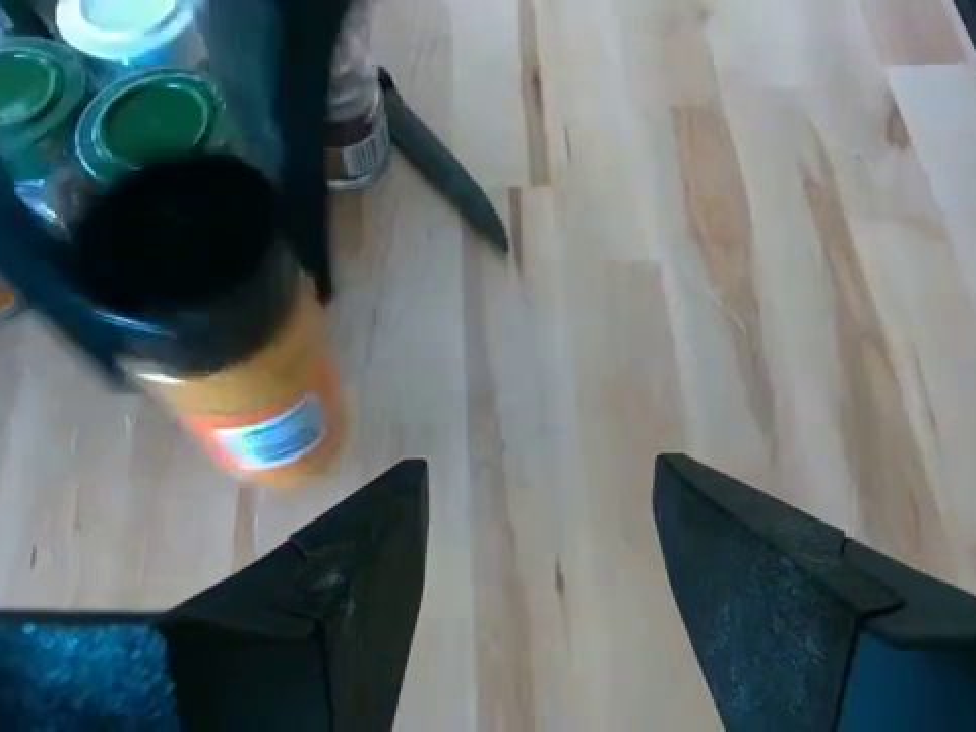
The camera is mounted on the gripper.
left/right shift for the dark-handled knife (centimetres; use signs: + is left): +3.7
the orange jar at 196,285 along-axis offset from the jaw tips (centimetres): 2.7
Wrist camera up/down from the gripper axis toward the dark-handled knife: up
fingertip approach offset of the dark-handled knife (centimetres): 22.7
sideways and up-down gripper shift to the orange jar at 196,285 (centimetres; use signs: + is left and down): [+6.4, -2.8]
